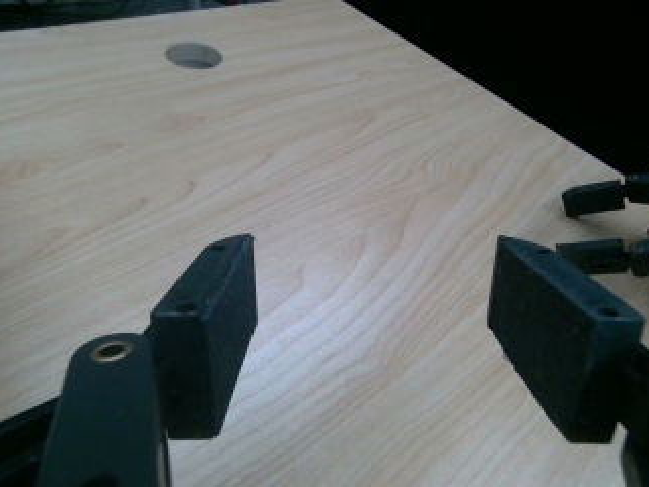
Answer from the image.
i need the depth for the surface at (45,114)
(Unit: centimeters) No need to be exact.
around 31 cm
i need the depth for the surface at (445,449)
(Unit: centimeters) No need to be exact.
around 21 cm
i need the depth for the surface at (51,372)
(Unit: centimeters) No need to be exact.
around 20 cm
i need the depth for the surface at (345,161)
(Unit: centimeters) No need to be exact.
around 34 cm
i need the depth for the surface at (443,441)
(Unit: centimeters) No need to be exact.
around 21 cm
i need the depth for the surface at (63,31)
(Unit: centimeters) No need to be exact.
around 38 cm
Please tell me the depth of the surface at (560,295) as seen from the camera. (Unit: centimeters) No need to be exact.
around 8 cm
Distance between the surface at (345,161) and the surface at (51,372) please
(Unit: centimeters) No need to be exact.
around 23 cm
